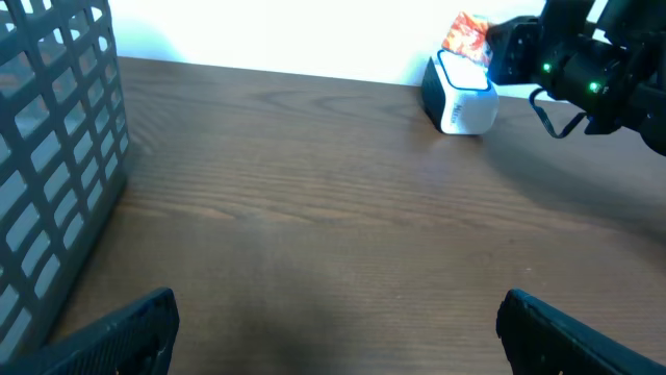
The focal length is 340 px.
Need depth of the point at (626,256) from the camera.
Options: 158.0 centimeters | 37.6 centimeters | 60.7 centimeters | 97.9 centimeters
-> 37.6 centimeters
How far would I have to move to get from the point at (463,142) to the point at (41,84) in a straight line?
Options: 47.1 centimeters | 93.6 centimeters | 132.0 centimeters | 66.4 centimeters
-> 47.1 centimeters
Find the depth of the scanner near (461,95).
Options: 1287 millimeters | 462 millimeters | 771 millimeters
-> 462 millimeters
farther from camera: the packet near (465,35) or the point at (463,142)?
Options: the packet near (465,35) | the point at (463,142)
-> the point at (463,142)
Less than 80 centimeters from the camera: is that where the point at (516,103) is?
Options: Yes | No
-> Yes
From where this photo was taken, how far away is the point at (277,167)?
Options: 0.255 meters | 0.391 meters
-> 0.391 meters
